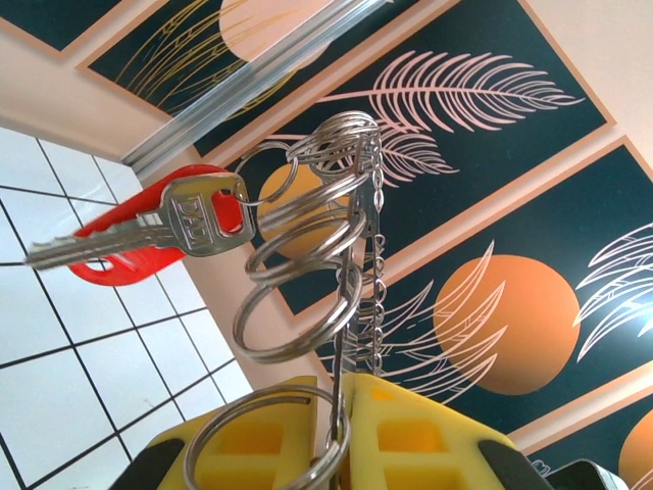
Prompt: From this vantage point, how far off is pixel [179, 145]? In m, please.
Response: about 0.770m

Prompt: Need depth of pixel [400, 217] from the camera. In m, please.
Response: about 0.700m

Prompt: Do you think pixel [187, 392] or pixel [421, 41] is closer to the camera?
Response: pixel [187, 392]

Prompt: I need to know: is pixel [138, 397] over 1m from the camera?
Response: no

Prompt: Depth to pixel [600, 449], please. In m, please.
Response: about 0.634m

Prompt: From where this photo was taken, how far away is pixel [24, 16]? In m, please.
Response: about 0.439m

